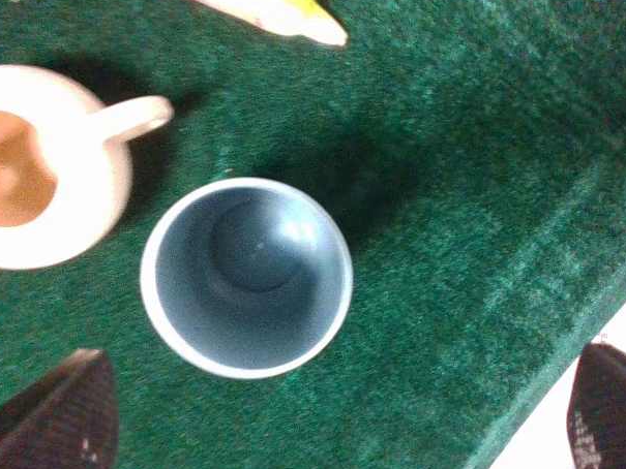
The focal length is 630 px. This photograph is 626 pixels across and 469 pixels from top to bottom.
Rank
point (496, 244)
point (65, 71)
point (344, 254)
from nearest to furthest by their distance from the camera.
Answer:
point (344, 254) < point (65, 71) < point (496, 244)

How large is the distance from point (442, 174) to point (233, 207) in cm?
10.7

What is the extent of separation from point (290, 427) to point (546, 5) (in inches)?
9.95

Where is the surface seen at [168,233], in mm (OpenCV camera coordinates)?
(-51, 0, 222)

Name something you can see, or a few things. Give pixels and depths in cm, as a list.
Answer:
- teapot [43, 166]: 30.4 cm
- cup [245, 277]: 32.1 cm

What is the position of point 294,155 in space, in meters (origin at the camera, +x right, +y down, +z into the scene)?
(-0.009, -0.040, 0.316)

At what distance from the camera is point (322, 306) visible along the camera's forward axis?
0.864 ft

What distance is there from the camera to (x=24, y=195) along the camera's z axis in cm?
30.3

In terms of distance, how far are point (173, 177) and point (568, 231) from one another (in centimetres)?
20.5

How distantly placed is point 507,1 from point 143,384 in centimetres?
26.8

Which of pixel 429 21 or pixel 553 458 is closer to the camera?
pixel 429 21

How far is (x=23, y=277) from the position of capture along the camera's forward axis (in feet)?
1.046

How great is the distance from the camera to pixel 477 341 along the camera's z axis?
334 mm

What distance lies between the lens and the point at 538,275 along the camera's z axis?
331 millimetres

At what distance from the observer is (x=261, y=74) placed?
0.311 m

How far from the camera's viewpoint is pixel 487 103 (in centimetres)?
31.8

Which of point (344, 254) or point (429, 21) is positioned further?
point (429, 21)

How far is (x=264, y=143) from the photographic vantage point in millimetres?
315
